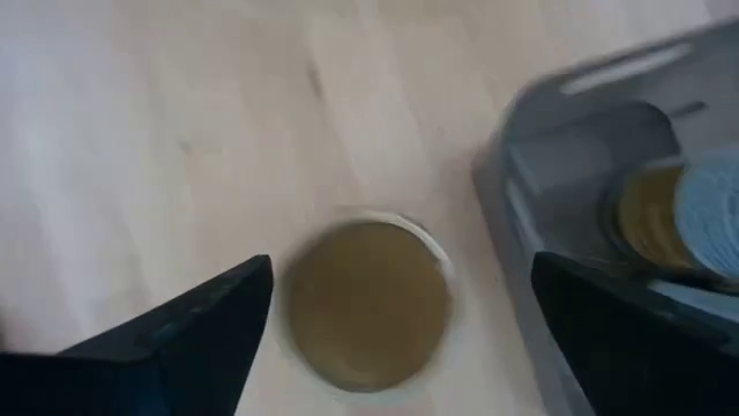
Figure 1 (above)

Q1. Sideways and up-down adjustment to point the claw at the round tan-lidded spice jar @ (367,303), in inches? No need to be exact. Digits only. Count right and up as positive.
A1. 0, -3

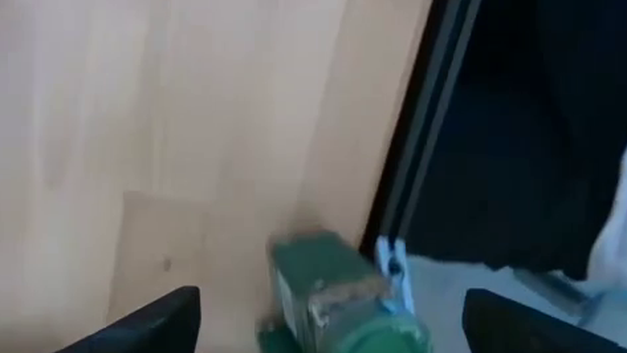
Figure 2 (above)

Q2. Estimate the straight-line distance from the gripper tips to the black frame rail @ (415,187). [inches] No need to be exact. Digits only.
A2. 7

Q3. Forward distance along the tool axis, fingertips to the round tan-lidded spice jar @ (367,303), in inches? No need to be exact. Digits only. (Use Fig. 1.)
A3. 4

